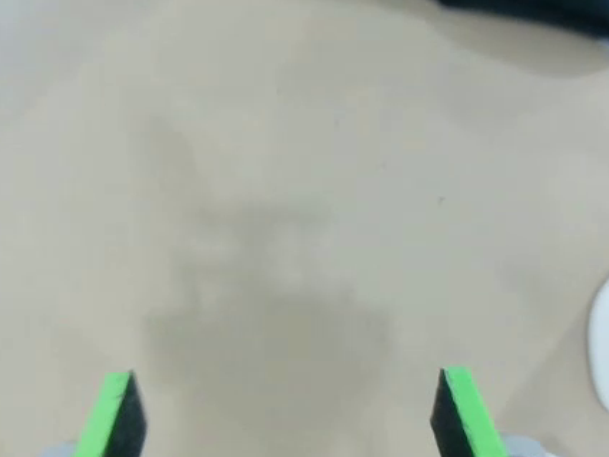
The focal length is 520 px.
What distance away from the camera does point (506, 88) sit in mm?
359

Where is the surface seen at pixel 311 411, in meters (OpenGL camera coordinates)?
(0.004, -0.124, -0.339)

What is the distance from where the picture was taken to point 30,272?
1.082ft

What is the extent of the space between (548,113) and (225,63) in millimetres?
240

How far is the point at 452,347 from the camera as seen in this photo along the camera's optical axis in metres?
0.347

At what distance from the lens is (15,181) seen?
1.089ft

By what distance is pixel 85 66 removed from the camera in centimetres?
33.9

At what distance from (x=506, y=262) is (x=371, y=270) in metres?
0.099

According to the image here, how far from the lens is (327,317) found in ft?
1.124

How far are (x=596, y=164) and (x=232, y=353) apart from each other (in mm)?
307

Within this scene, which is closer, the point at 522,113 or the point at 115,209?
the point at 115,209

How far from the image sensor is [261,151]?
34.5 cm

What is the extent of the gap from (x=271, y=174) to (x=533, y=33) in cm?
23.3

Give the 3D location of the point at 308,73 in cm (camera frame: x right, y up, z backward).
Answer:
(0.2, 10.6, -34.9)

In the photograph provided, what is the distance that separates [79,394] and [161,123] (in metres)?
0.194

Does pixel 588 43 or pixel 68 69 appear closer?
pixel 68 69

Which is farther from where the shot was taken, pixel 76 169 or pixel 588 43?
pixel 588 43

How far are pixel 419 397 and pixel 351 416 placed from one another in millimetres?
49

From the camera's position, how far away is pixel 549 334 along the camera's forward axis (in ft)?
1.157

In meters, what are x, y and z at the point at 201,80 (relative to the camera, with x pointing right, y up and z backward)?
(-0.071, 0.101, -0.344)

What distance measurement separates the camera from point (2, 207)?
1.084ft
